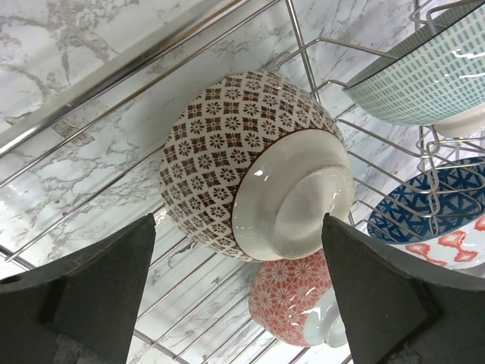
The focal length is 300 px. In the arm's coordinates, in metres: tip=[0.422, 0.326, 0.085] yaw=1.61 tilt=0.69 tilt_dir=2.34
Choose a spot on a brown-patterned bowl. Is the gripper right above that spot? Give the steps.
Brown-patterned bowl: pixel (220, 152)
Where the gripper would land: (237, 224)
Offset right in the picture ≈ -0.006 m
Offset up in the picture ≈ 0.037 m
Picture right, in the arm's axes = (cos(yaw), sin(yaw)) = (cos(1.61), sin(1.61)) = (-0.039, 0.999)
Picture up, in the arm's axes = (-sin(yaw), cos(yaw)) = (-0.999, -0.039)
Move = offset right × picture right + offset up × picture up = -0.006 × (-0.039, 0.999) + 0.037 × (-0.999, -0.039) = (-0.037, -0.007) m
New position = tip + move = (0.422, 0.326) + (-0.037, -0.007) = (0.385, 0.319) m
Distance to move = √((-0.037)² + (-0.007)²) = 0.038 m
Lined up (within 0.02 m)? 0.038 ≥ 0.02, so no
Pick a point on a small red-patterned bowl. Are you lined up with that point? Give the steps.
Small red-patterned bowl: pixel (284, 299)
Where the gripper would land: (237, 224)
Offset right in the picture ≈ 0.051 m
Offset up in the picture ≈ -0.094 m
Picture right, in the arm's axes = (cos(yaw), sin(yaw)) = (cos(1.61), sin(1.61)) = (-0.039, 0.999)
Picture up, in the arm's axes = (-sin(yaw), cos(yaw)) = (-0.999, -0.039)
Move = offset right × picture right + offset up × picture up = 0.051 × (-0.039, 0.999) + (-0.094) × (-0.999, -0.039) = (0.092, 0.055) m
New position = tip + move = (0.422, 0.326) + (0.092, 0.055) = (0.514, 0.381) m
Distance to move = √(0.092² + 0.055²) = 0.107 m
Lined up (within 0.02 m)? 0.107 ≥ 0.02, so no
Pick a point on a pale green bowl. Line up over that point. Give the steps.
Pale green bowl: pixel (424, 76)
Where the gripper would land: (237, 224)
Offset right in the picture ≈ 0.070 m
Offset up in the picture ≈ 0.070 m
Picture right, in the arm's axes = (cos(yaw), sin(yaw)) = (cos(1.61), sin(1.61)) = (-0.039, 0.999)
Picture up, in the arm's axes = (-sin(yaw), cos(yaw)) = (-0.999, -0.039)
Move = offset right × picture right + offset up × picture up = 0.070 × (-0.039, 0.999) + 0.070 × (-0.999, -0.039) = (-0.073, 0.067) m
New position = tip + move = (0.422, 0.326) + (-0.073, 0.067) = (0.349, 0.393) m
Distance to move = √((-0.073)² + 0.067²) = 0.099 m
Lined up to begin with (within 0.02 m)? 0.099 ≥ 0.02, so no
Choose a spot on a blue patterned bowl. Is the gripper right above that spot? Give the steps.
Blue patterned bowl: pixel (424, 208)
Where the gripper would land: (237, 224)
Offset right in the picture ≈ 0.203 m
Offset up in the picture ≈ -0.054 m (as if seen from straight overhead; perspective puts the point's pixel above the landing spot)
Picture right, in the arm's axes = (cos(yaw), sin(yaw)) = (cos(1.61), sin(1.61)) = (-0.039, 0.999)
Picture up, in the arm's axes = (-sin(yaw), cos(yaw)) = (-0.999, -0.039)
Move = offset right × picture right + offset up × picture up = 0.203 × (-0.039, 0.999) + (-0.054) × (-0.999, -0.039) = (0.046, 0.205) m
New position = tip + move = (0.422, 0.326) + (0.046, 0.205) = (0.468, 0.531) m
Distance to move = √(0.046² + 0.205²) = 0.210 m
Lined up (within 0.02 m)? 0.210 ≥ 0.02, so no
